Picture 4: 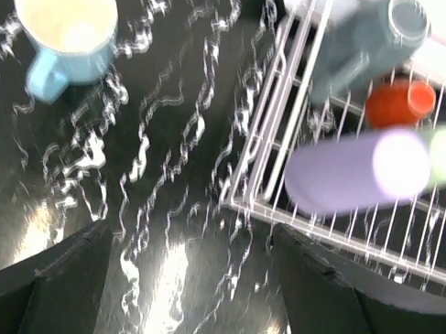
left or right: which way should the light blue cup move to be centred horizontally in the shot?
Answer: right
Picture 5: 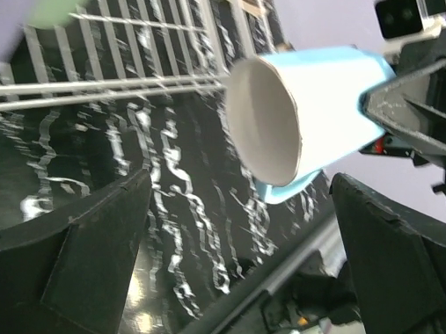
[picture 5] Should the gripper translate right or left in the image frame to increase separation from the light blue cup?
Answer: left
